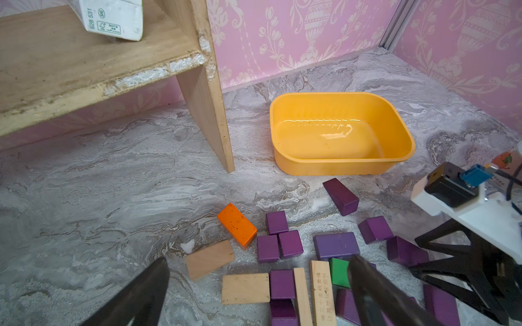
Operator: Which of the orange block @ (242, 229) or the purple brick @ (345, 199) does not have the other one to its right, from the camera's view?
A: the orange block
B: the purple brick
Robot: B
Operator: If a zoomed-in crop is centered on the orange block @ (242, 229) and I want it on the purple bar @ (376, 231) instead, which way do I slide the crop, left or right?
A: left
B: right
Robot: B
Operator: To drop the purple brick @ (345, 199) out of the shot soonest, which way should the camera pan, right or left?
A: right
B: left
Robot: B
